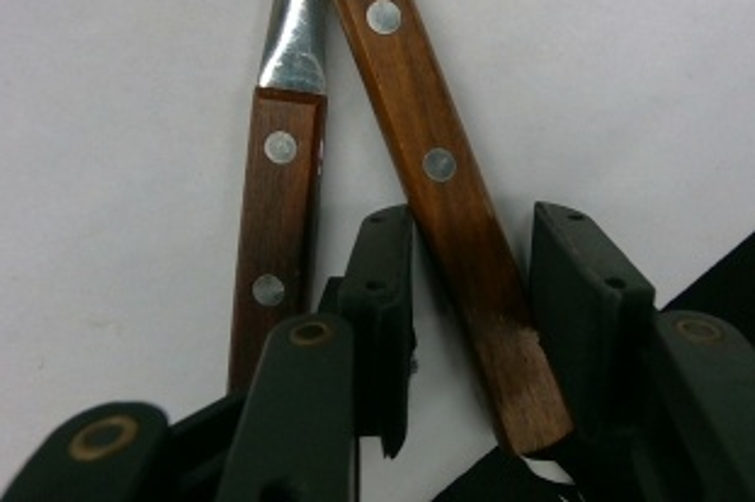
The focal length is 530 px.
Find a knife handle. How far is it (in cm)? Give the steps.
Pixel: (416, 115)
Endpoints: (415, 222), (486, 195)
Apparent span = √((486 − 415)² + (222 − 195)²) = 76 px
True span ≈ 1.3 cm
Depth = focal length × true span / apparent span = 530 × 1.3 / 76 = 9.1 cm
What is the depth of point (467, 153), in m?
0.088
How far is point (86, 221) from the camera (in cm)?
10.5
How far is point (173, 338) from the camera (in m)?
0.109
